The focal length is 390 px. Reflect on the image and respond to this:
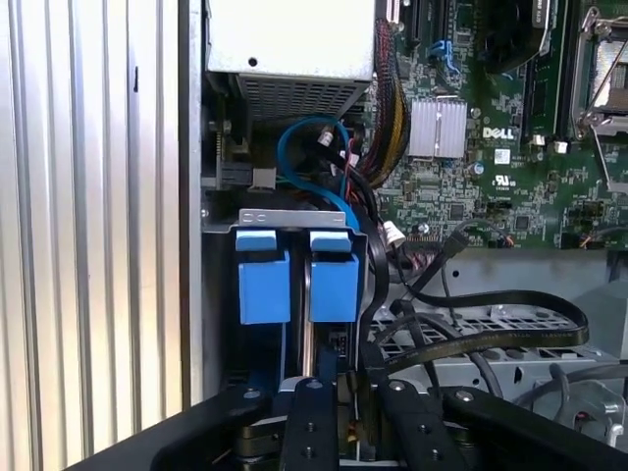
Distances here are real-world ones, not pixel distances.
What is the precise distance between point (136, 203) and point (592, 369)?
322 mm

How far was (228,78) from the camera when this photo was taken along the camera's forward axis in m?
0.149

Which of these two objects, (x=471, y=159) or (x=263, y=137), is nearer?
(x=263, y=137)

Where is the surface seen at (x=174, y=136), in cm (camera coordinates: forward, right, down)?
(30.0, -10.9, -8.0)

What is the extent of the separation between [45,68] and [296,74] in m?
0.245

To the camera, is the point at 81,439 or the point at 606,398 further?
the point at 81,439

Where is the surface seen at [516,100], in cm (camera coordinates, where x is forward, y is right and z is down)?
(30.4, 15.9, -11.0)

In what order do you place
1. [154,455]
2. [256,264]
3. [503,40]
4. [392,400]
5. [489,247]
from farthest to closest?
[489,247]
[503,40]
[256,264]
[392,400]
[154,455]

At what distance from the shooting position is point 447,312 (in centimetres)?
32.1

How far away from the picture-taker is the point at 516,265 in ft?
1.101

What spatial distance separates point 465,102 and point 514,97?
0.046m

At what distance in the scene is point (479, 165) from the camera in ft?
0.983

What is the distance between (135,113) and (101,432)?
25.9 cm

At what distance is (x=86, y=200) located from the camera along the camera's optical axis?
295 mm

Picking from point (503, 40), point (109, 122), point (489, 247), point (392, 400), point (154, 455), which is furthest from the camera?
point (489, 247)

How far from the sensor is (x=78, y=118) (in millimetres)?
289

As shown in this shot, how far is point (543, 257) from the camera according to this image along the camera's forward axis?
0.337m

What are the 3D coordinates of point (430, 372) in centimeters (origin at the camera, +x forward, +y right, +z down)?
(22.9, 6.8, 7.9)

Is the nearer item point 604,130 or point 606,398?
point 606,398

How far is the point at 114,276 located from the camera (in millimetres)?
304

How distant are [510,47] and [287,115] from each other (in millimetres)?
155

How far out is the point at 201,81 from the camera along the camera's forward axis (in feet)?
0.453

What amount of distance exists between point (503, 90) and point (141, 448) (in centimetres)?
32.9
